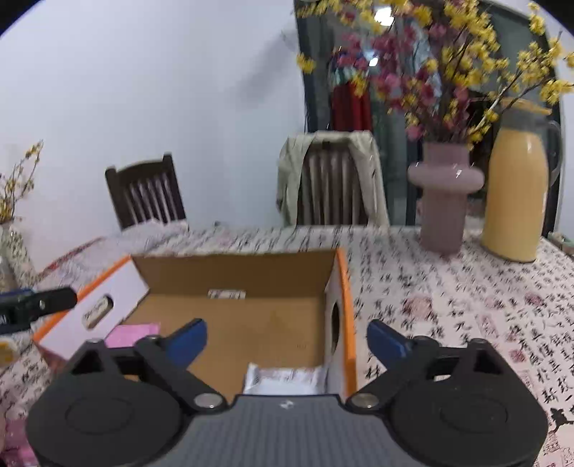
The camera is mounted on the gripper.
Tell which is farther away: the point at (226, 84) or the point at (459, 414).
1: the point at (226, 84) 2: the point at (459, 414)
1
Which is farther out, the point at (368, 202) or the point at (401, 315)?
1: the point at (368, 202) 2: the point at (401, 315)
1
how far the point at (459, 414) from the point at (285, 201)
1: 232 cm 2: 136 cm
2
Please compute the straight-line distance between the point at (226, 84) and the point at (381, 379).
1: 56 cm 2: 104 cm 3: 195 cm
3
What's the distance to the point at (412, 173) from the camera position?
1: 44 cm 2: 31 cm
1
